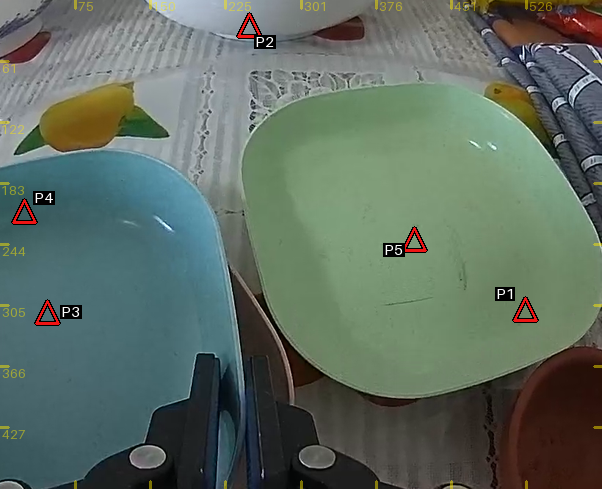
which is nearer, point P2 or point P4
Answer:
Point P4, it seems.
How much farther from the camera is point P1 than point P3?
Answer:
Looks like 2.9 centimetres.
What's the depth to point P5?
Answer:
Around 19.5 centimetres.
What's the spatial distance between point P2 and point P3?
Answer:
~19.7 centimetres
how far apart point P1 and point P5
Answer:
I'd say 5.9 centimetres.
